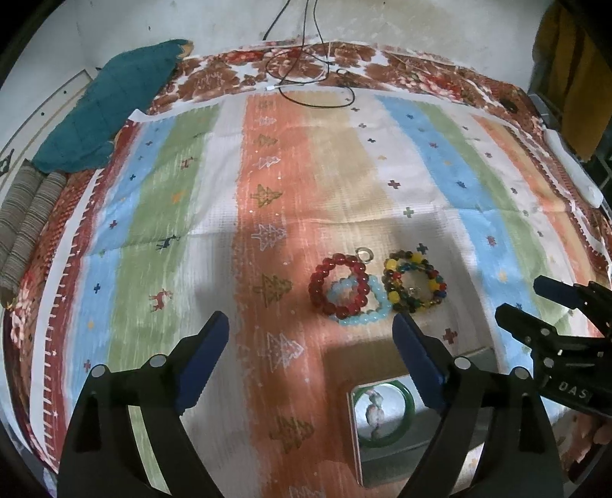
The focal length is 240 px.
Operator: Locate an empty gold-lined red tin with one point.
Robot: I don't see any empty gold-lined red tin in this image.
Operator: Identify whichever of the spot at (x=290, y=402) and the spot at (x=442, y=207) lies farther from the camera. Answer in a sentence.
Robot: I think the spot at (x=442, y=207).
Operator: Compare the open metal tin with the spot at (x=264, y=315): which one is closer to the camera? Tell me briefly.
Robot: The open metal tin, by the look of it.
